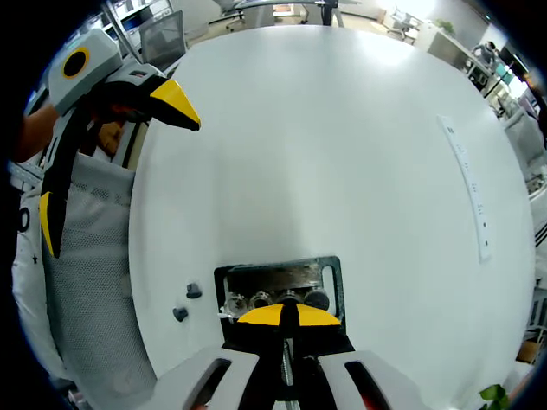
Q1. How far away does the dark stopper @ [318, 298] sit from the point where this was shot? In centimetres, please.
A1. roughly 11.7 cm

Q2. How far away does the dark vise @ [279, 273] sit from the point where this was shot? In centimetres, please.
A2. roughly 14.3 cm

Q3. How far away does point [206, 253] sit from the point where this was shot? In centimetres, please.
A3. roughly 19.7 cm

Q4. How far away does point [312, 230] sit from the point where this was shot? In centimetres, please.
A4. roughly 19.3 cm

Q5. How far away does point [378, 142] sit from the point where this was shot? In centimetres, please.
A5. roughly 21.8 cm

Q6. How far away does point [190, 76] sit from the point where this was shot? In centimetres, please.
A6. roughly 31.0 cm

